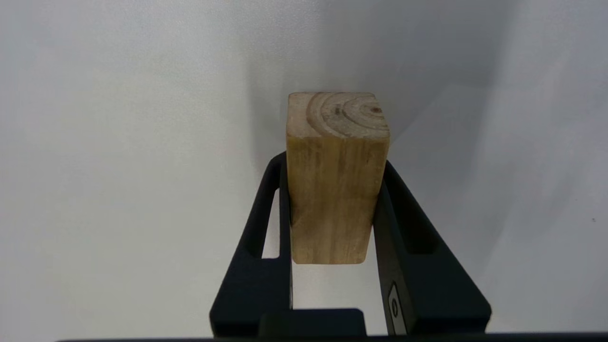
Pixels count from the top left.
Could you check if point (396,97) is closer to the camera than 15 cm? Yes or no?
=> yes
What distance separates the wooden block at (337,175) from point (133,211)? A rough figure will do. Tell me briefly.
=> Best guess: 12 cm.
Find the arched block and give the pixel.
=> I can't see the arched block here.
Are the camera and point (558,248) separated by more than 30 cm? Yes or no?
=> no
